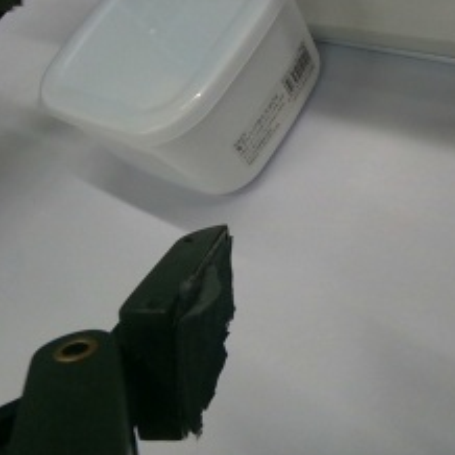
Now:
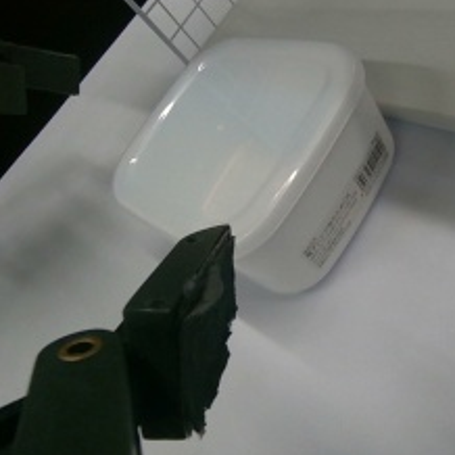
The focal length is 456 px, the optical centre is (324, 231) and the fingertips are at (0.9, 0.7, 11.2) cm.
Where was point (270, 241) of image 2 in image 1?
[196, 129]
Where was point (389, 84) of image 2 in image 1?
[315, 8]
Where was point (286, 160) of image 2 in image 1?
[214, 53]
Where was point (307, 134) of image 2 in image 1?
[235, 30]
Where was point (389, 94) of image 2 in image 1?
[315, 17]
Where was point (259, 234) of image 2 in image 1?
[185, 122]
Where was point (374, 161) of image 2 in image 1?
[301, 70]
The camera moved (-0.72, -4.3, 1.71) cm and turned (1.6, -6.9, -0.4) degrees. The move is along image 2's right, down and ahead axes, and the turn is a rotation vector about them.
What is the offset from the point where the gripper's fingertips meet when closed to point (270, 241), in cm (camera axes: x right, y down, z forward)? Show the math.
Match in image 1: (196, 129)
Lens distortion: small
Without the rotation = (196, 129) rotated by (-1.6, 6.9, 0.4) degrees = (255, 144)
Shift in y = 144 - 241 = -97 px
Pixels from centre = 144 - 231 = -87 px
Depth = (focal length * move down - pixels from centre * move ahead) / shift = (456 * (-4.3) - (-87) * 1.71) / (-97) = (-1960.8 - (-148.77)) / (-97) = -1812.03 / (-97) = 18.7 cm
Right of the camera = (x - centre x) * depth / focal length = (270 - 324) * 18.7 / 456 = -2.2 cm
Down from the camera = (y - centre y) * depth / focal length = (241 - 231) * 18.7 / 456 = 0.4 cm
From the fingertips = (right, down, depth) - fingertips = (-2.2, 0.4, 18.7) - (0.9, 0.7, 11.2) = (-3.1, -0.3, 7.5) cm
Between the fingers? no
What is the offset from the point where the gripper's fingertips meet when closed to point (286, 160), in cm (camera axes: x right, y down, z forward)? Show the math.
Match in image 1: (214, 53)
Lens distortion: small
Without the rotation = (214, 53) rotated by (-1.6, 6.9, 0.4) degrees = (273, 71)
Shift in y = 71 - 160 = -89 px
Pixels from centre = 71 - 231 = -160 px
Depth = (focal length * move down - pixels from centre * move ahead) / shift = (456 * (-4.3) - (-160) * 1.71) / (-89) = (-1960.8 - (-273.6)) / (-89) = -1687.2 / (-89) = 19.0 cm
Right of the camera = (x - centre x) * depth / focal length = (286 - 324) * 19.0 / 456 = -1.6 cm
Down from the camera = (y - centre y) * depth / focal length = (160 - 231) * 19.0 / 456 = -3.0 cm
From the fingertips = (right, down, depth) - fingertips = (-1.6, -3.0, 19.0) - (0.9, 0.7, 11.2) = (-2.5, -3.7, 7.8) cm
Between the fingers? no
